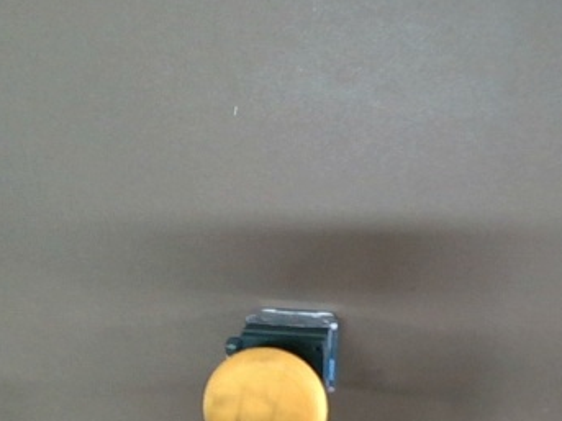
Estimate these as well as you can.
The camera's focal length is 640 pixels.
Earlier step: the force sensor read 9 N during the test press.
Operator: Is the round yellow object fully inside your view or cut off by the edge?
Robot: It is cut off by the bottom edge of the view.
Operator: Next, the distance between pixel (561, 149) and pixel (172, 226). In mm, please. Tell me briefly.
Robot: Close to 165 millimetres.
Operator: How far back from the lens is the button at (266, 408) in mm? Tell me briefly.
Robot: Its depth is about 197 millimetres.
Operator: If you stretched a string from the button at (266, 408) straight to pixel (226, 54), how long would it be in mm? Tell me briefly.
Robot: Estimated: 145 millimetres.
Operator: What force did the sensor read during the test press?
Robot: The sensor read 9 N during the test press.
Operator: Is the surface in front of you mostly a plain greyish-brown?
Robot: Yes, it is.
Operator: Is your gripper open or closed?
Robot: Can't tell; no gripper fingers are clearly visible.
